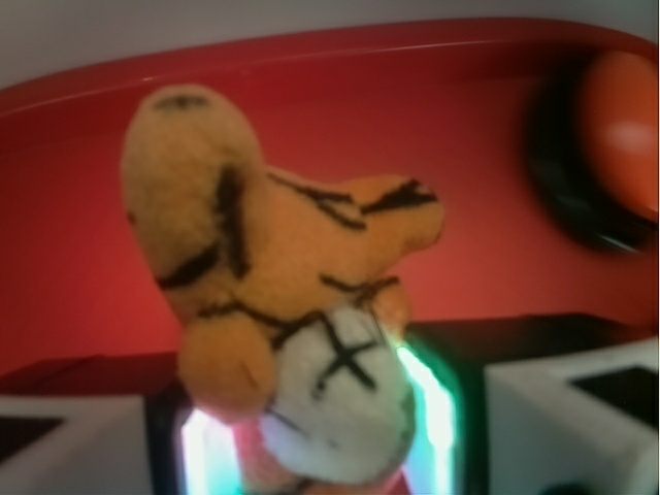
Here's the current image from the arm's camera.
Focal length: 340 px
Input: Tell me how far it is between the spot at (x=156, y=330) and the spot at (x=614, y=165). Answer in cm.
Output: about 18 centimetres
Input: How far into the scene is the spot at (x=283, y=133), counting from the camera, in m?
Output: about 0.13 metres
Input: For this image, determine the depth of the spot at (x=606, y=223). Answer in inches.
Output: about 5 inches
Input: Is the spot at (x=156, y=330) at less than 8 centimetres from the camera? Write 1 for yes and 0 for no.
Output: 0
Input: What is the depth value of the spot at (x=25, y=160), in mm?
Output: about 130 millimetres
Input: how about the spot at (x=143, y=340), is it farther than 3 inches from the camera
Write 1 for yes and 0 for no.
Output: 1
